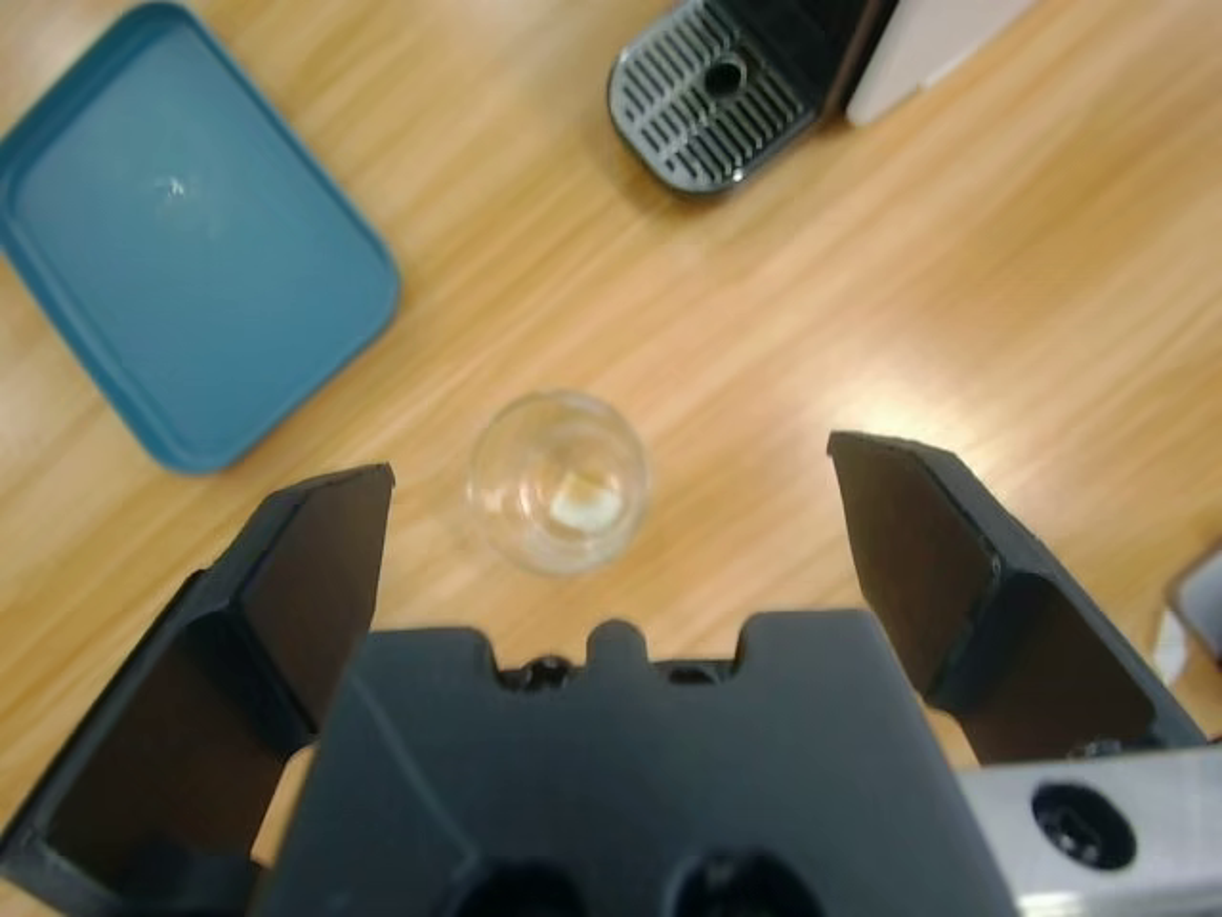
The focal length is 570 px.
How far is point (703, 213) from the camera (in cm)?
28.8
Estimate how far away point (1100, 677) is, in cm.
6.4
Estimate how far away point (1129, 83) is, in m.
0.27
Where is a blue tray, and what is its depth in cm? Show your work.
Pixel: (176, 230)
Edge pixels: (62, 333), (297, 141)
Size in pixels = sqrt((297 - 62)**2 + (333 - 141)**2) = 303 px
Physical size ~ 16.9 cm
Depth = focal length * physical size / size in pixels = 570 * 16.9 / 303 = 31.8 cm
